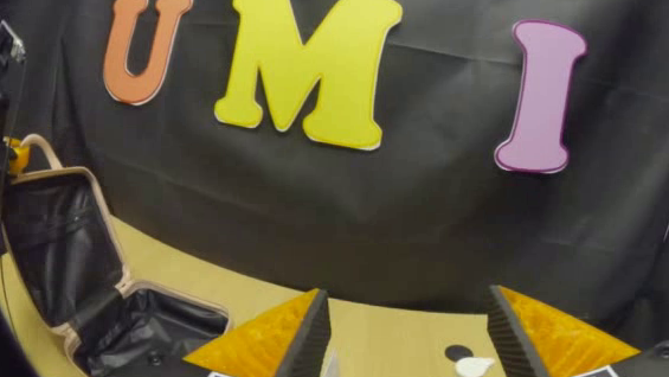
Which has the lower depth value, pixel (536, 117) or pixel (540, 262)? Answer: pixel (536, 117)
Tell me which of pixel (514, 117) and pixel (415, 219) is more distant from the lens. Answer: pixel (415, 219)
How far off is pixel (553, 51) from whoever took this picture, in cm? A rough figure will do. Number only. Answer: 64
Pixel (649, 205) is less than 30 centimeters from camera, true? Answer: no
